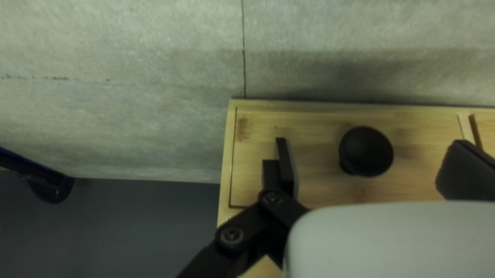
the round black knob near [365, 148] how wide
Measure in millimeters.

approx. 29mm

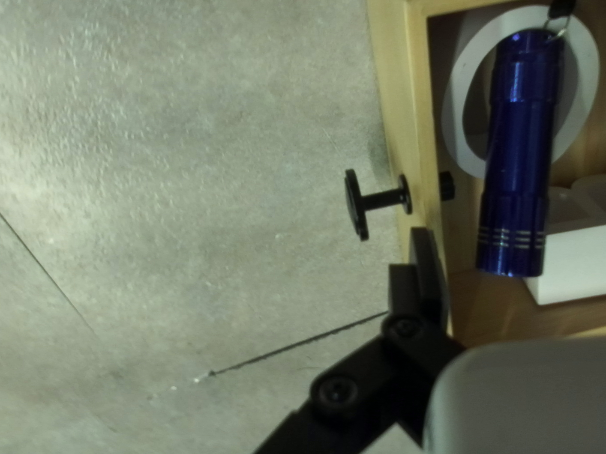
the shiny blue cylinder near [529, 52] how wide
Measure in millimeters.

approx. 23mm

